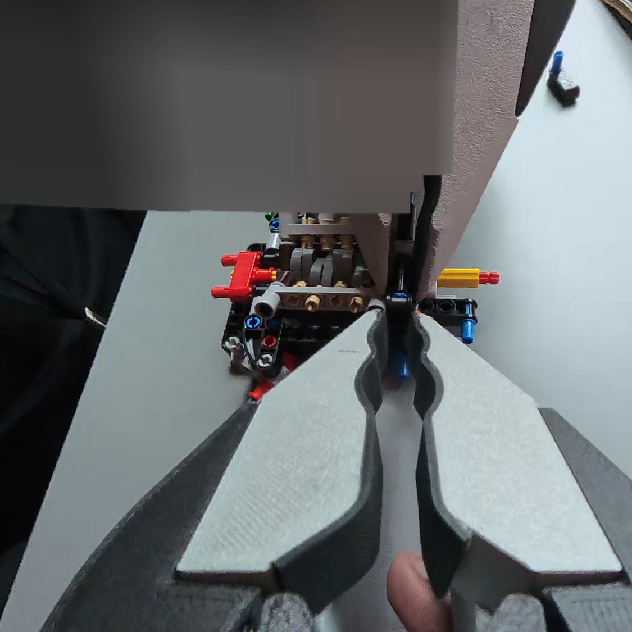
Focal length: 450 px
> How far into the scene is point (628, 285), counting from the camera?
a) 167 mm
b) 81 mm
a) 167 mm
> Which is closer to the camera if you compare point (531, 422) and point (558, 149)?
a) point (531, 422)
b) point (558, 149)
a) point (531, 422)
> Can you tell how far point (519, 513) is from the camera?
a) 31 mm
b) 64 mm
b) 64 mm
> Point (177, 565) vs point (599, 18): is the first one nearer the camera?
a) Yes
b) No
a) Yes
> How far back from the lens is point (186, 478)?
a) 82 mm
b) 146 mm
a) 82 mm
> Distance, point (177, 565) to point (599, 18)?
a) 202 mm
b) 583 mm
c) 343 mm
c) 343 mm
